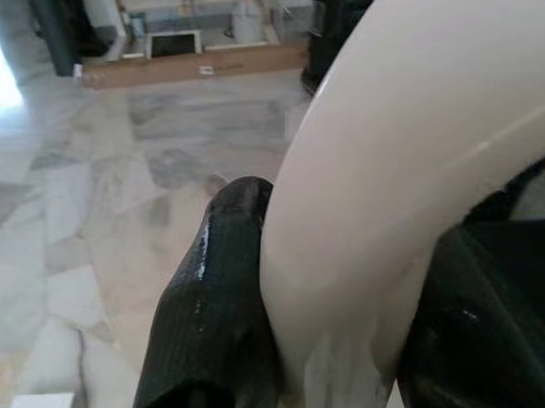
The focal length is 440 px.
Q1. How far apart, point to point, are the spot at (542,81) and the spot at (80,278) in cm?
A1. 107.8 cm

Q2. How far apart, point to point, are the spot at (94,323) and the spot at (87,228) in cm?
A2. 30.7 cm

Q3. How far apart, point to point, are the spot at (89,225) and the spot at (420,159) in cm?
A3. 118.8 cm

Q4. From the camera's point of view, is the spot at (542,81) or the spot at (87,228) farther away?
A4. The spot at (87,228)

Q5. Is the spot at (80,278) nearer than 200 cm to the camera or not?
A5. Yes

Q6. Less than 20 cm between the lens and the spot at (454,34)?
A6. Yes

